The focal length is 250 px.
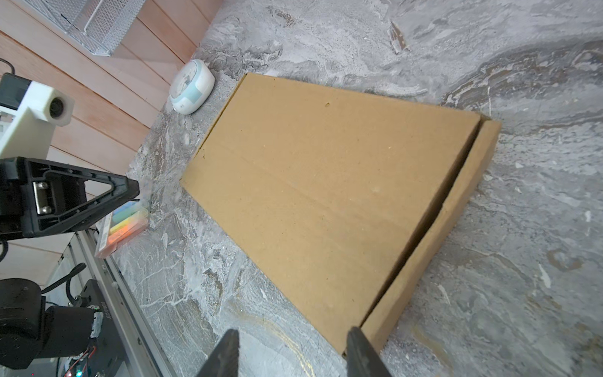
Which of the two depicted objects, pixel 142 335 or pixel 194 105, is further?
pixel 194 105

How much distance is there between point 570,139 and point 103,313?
55.8 centimetres

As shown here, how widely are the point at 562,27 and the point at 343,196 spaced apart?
208mm

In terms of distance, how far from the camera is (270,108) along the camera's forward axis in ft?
0.900

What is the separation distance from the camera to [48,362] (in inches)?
16.03

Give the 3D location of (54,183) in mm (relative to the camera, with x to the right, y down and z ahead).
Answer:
(-231, -4, 228)

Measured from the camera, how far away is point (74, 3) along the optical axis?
456 millimetres

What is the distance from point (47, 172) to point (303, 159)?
23.5cm

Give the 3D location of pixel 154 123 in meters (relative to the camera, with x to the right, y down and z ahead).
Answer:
(-0.335, -0.139, 0.570)

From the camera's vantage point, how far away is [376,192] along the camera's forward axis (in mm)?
175

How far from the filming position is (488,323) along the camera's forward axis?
16.0cm

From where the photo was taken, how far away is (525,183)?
179 millimetres

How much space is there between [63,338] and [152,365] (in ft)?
0.426

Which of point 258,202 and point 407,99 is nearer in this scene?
point 258,202

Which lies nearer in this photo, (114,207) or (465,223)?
(465,223)

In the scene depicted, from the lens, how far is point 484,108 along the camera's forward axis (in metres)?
0.213

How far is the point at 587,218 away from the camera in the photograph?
15.8cm

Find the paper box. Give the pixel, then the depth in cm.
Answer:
(331,195), 19.4 cm
